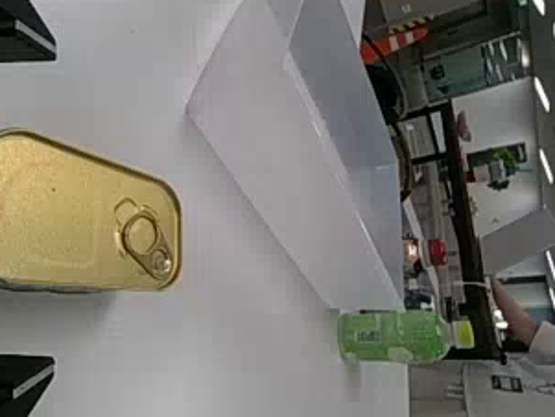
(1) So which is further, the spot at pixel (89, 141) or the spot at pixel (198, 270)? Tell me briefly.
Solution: The spot at pixel (198, 270), I'd say.
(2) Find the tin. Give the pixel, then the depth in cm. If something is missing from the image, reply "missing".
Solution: (76, 214), 15.2 centimeters
